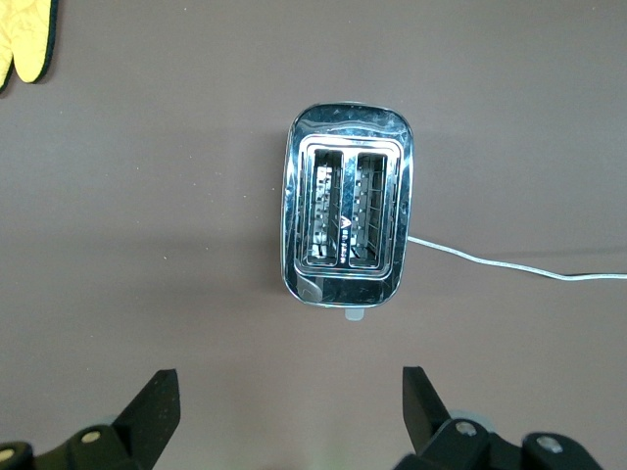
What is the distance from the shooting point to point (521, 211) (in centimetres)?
64.6

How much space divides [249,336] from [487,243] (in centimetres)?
44.6

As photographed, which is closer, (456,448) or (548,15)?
(456,448)

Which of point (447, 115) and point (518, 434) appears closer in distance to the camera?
point (447, 115)

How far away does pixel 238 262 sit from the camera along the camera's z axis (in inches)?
25.64

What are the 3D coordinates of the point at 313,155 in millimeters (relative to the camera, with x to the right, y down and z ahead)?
(-3, -97, 453)

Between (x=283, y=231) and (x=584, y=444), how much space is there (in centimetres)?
71.1

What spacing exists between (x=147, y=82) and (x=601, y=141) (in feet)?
2.490

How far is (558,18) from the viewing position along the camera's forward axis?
23.87 inches

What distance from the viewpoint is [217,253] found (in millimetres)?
648

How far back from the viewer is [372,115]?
0.446 meters

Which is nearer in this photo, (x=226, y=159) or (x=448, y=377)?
(x=226, y=159)

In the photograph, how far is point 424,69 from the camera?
0.614 meters

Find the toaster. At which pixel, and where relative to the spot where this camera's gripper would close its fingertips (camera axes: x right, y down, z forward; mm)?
[344,229], offset (46, -68, 304)

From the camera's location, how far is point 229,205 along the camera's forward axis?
0.638 meters

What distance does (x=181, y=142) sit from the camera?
2.044ft

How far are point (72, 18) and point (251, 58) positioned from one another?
11.37 inches

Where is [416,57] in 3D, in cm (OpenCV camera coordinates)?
(16.4, -29.1, 61.1)
